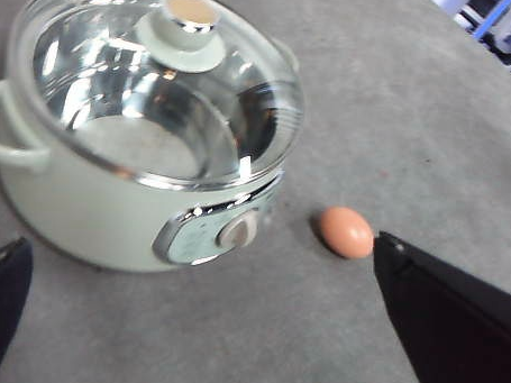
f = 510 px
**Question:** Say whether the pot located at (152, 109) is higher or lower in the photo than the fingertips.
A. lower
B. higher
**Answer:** B

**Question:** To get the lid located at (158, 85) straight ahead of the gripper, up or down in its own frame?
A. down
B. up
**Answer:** A

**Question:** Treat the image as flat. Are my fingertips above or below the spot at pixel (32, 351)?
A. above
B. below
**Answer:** A

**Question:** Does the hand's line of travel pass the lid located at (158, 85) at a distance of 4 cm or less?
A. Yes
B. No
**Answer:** B

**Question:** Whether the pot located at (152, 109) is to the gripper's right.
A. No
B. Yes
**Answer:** A

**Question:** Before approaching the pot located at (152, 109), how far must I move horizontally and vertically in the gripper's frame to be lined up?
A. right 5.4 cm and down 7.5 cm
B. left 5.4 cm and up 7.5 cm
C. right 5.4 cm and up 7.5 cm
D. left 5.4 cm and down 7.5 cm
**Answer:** D

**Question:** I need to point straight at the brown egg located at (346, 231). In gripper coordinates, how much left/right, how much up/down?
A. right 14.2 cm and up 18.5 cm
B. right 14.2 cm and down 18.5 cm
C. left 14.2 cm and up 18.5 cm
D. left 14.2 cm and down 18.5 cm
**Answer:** B

